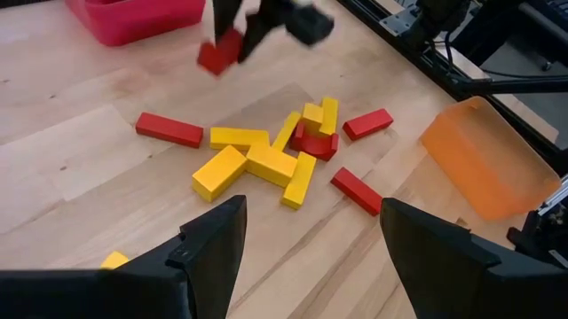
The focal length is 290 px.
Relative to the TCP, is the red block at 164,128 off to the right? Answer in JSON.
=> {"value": false}
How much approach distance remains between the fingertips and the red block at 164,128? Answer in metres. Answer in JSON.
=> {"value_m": 0.241}
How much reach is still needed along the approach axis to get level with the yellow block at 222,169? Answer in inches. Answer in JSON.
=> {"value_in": 8.1}
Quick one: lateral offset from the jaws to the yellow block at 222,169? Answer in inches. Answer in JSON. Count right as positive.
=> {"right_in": -3.3}
